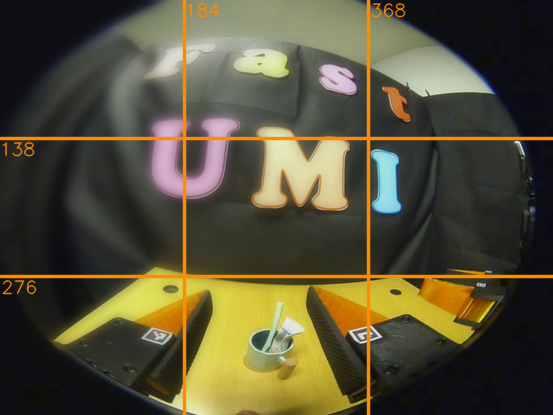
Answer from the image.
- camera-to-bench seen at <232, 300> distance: 0.486 m
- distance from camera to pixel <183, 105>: 0.504 m
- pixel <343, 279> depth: 0.693 m
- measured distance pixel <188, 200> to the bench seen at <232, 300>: 0.384 m
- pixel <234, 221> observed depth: 0.583 m
